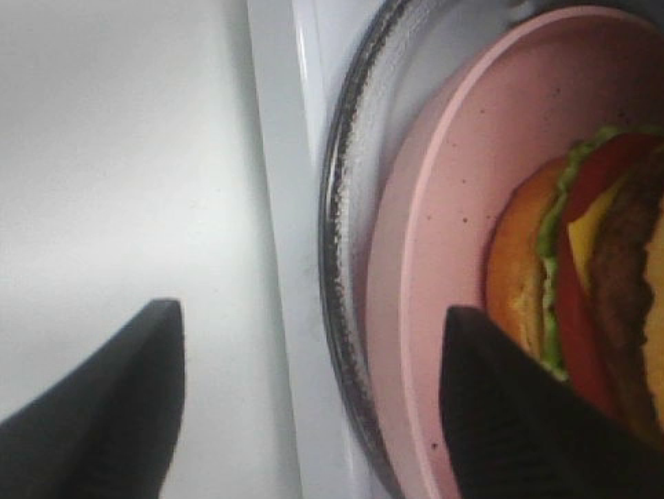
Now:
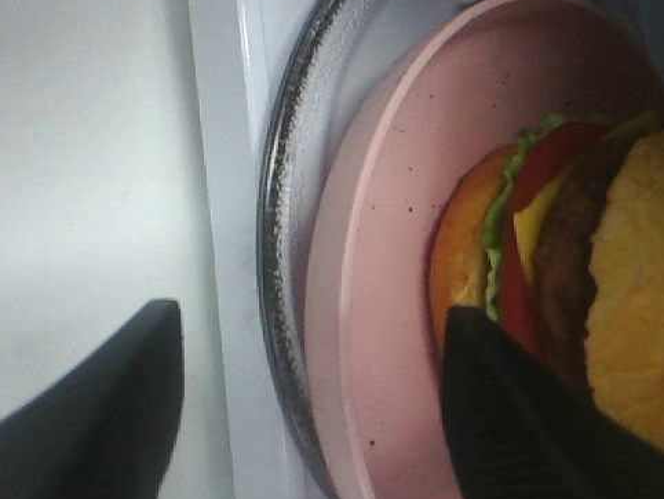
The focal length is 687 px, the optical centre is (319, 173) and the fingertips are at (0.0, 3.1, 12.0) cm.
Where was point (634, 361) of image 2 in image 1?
out of view
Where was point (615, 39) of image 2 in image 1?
out of view
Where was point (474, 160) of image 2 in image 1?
[528, 172]
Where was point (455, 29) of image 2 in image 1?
[505, 47]
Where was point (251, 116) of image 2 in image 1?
[310, 131]
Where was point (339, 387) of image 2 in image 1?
[401, 387]
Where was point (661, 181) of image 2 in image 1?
out of view
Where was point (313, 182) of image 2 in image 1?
[370, 195]
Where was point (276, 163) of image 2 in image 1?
[334, 176]
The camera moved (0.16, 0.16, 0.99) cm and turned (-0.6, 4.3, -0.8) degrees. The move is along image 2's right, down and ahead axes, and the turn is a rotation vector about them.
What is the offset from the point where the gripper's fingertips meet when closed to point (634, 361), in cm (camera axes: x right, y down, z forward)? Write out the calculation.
Same point in image 1: out of view, so can't triangulate
Estimated depth: about 15.8 cm
Right of the camera = (x - centre x) * depth / focal length = (634 - 319) * 15.8 / 687 = 7.2 cm
Down from the camera = (y - centre y) * depth / focal length = (361 - 173) * 15.8 / 687 = 4.3 cm
Offset = (right, down, depth) - fingertips = (7.2, 4.3, 15.8) - (0.0, 3.1, 12.0) = (7.2, 1.2, 3.8) cm
Between the fingers? no
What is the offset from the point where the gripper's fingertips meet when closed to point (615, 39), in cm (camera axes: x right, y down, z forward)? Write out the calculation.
Same point in image 1: out of view, so can't triangulate
Estimated depth: about 25.2 cm
Right of the camera: about 10.7 cm
Down from the camera: about -4.9 cm
Offset = (right, down, depth) - fingertips = (10.7, -4.9, 25.2) - (0.0, 3.1, 12.0) = (10.7, -8.0, 13.2) cm
Between the fingers? no
